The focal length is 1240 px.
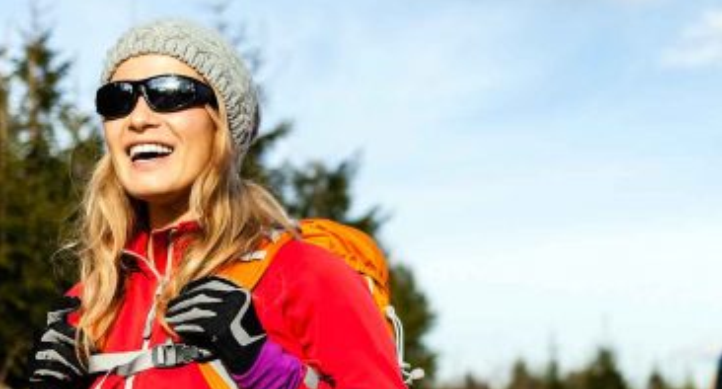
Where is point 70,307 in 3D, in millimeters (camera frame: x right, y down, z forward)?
(-564, 219, 2454)

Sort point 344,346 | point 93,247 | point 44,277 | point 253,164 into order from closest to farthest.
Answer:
point 344,346, point 93,247, point 44,277, point 253,164

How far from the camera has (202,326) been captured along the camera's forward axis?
2.03m

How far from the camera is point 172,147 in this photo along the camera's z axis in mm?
2326

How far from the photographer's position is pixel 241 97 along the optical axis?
2389 millimetres

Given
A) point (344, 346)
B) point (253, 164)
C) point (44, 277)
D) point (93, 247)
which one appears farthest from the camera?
point (253, 164)

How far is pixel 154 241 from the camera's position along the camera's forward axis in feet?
7.95

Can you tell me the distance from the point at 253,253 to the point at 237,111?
31cm

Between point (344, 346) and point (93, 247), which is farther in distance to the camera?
point (93, 247)

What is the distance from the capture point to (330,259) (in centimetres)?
218

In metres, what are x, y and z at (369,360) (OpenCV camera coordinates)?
(0.02, 0.28, 2.11)

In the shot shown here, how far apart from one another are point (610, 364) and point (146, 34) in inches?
1419

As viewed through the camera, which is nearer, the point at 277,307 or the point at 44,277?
the point at 277,307

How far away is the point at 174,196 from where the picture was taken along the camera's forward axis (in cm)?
233

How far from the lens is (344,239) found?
2365 millimetres

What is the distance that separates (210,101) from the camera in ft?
7.66

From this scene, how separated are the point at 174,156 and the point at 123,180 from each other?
0.10m

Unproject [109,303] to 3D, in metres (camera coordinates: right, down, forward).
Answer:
(-0.47, 0.20, 2.38)

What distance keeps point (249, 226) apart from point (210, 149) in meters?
0.17

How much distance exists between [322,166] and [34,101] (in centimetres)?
512

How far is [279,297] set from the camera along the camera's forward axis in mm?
2151

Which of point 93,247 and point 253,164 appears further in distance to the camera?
point 253,164

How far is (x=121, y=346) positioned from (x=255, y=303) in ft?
1.09
